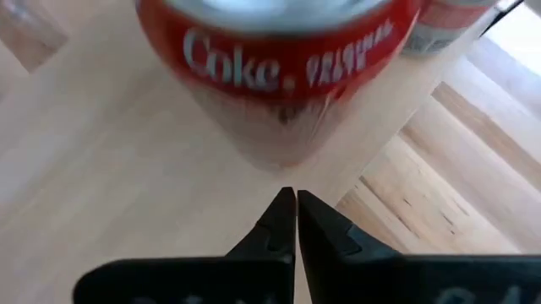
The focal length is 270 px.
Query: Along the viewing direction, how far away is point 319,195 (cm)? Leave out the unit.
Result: 16.1
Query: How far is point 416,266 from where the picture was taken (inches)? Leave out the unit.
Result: 1.4
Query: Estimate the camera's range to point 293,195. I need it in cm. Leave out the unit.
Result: 9.7
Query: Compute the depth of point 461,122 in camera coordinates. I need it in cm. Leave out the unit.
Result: 21.3
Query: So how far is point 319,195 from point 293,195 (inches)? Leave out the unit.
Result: 2.7
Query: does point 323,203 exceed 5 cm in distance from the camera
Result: yep
